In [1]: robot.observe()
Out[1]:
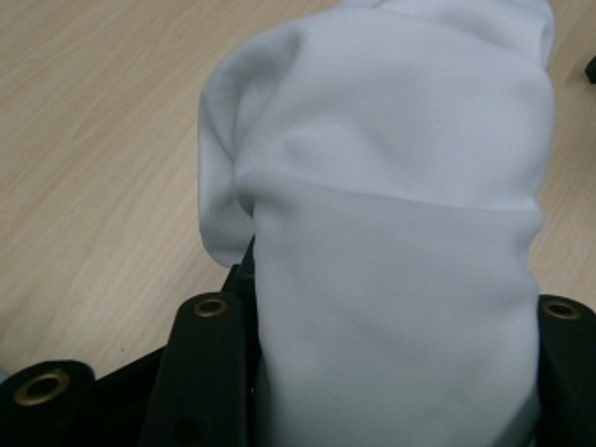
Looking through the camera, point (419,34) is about 7 cm away.
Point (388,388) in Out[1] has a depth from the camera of 6 cm.
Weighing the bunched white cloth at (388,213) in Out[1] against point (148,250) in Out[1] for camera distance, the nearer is the bunched white cloth at (388,213) in Out[1].
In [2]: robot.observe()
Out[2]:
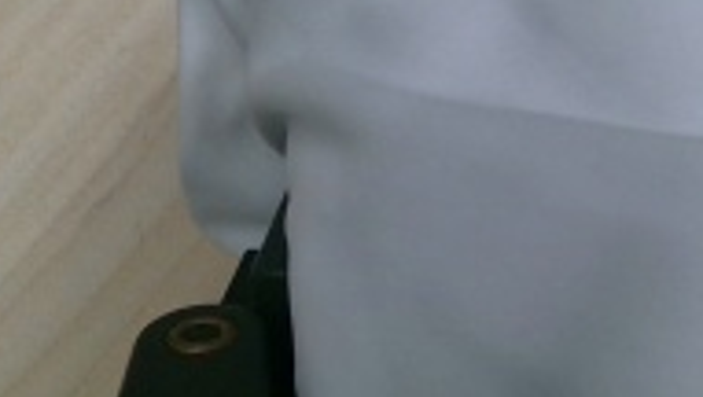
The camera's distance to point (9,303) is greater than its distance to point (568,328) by 9 cm.
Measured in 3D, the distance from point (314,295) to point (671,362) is 3 cm.
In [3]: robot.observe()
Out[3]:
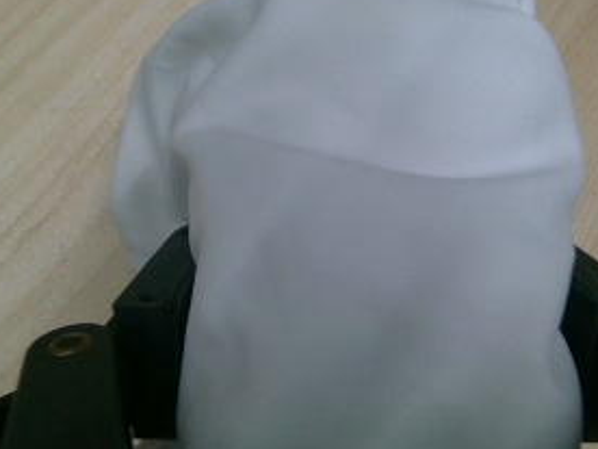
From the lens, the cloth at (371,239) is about 7 cm away.
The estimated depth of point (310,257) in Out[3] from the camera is 7 cm.
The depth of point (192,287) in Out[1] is 25 cm.
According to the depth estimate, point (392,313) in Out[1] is 6 cm from the camera.
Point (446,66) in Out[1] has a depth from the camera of 7 cm.
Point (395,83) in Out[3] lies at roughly 7 cm from the camera.
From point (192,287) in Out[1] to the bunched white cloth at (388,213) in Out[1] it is 20 cm.
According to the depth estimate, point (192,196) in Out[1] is 27 cm from the camera.
